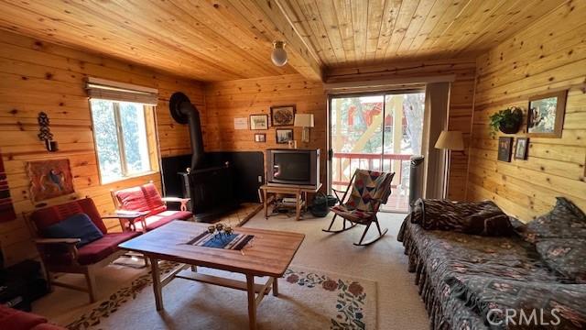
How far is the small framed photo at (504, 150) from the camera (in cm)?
265.2
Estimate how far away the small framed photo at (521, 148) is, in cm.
238.3
